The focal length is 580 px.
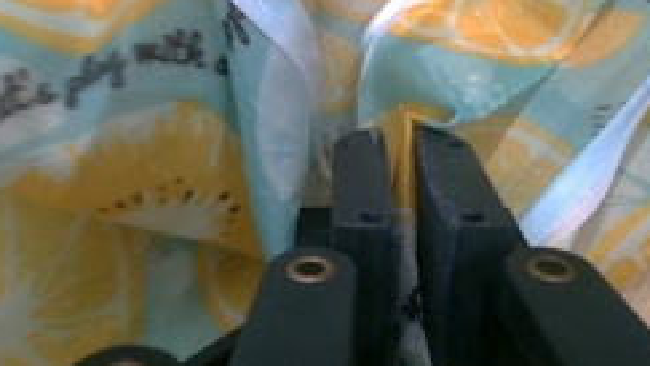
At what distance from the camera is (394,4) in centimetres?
13.3

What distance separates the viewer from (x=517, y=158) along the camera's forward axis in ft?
0.343

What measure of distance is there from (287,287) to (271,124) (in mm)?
35

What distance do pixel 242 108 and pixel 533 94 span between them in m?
0.065

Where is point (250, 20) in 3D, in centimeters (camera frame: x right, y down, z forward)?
(-1.2, -2.7, 9.4)

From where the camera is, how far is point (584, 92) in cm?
12.2

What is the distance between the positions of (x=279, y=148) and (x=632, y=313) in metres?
0.057

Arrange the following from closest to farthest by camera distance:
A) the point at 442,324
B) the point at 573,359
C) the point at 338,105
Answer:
1. the point at 573,359
2. the point at 442,324
3. the point at 338,105

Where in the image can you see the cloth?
(399, 137)

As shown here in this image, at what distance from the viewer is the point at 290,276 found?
2.76 inches

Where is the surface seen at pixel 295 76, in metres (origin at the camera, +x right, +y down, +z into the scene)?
(-0.005, -0.018, 0.097)

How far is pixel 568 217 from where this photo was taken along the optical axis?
0.315ft

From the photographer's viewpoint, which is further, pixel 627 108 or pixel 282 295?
pixel 627 108

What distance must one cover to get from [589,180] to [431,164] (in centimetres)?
2.9

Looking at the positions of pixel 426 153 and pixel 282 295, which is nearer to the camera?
pixel 282 295

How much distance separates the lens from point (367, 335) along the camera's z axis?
0.265 feet

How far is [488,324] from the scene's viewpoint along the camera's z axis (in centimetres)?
7.8

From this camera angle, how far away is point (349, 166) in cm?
9.3
